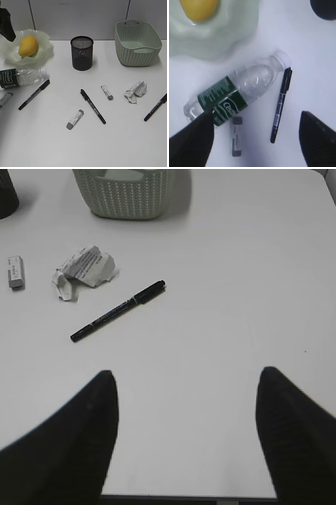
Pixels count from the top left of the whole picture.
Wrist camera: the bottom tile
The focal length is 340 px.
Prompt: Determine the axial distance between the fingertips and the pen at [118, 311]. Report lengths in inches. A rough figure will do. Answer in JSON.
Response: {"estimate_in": 12}

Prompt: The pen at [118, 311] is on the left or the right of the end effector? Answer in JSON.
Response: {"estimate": "left"}

